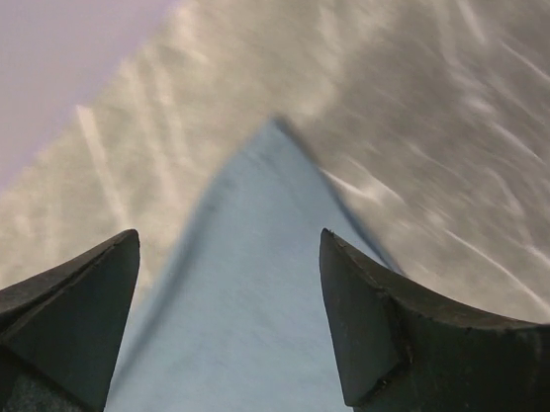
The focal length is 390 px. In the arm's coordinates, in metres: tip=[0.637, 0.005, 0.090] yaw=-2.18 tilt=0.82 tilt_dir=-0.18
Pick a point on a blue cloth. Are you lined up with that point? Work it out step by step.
Blue cloth: pixel (228, 346)
Where the gripper would land if lowered straight down: (282, 209)
Offset right in the picture ≈ -0.034 m
Offset up in the picture ≈ -0.088 m
Picture right, in the arm's axes = (cos(yaw), sin(yaw)) = (cos(-2.18), sin(-2.18)) = (-0.572, -0.820)
Picture up, in the arm's axes = (-sin(yaw), cos(yaw)) = (0.820, -0.572)
Move = offset right × picture right + offset up × picture up = -0.034 × (-0.572, -0.820) + (-0.088) × (0.820, -0.572) = (-0.053, 0.078) m
Goal = tip + move = (0.637, 0.005) + (-0.053, 0.078) = (0.584, 0.083) m
Distance to move = √((-0.053)² + 0.078²) = 0.094 m
Lined up (within 0.02 m)? 0.094 ≥ 0.02, so no
